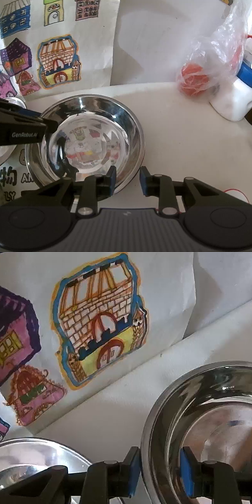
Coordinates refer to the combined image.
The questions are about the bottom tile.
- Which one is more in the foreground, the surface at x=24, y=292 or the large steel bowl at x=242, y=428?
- the surface at x=24, y=292
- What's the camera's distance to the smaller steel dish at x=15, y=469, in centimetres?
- 17.2 centimetres
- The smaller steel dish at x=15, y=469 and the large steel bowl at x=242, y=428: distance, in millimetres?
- 188 millimetres
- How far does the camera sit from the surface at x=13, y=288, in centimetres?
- 11.6 centimetres
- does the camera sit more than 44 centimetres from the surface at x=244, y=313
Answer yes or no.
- no
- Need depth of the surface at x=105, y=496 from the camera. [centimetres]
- 7.2 centimetres
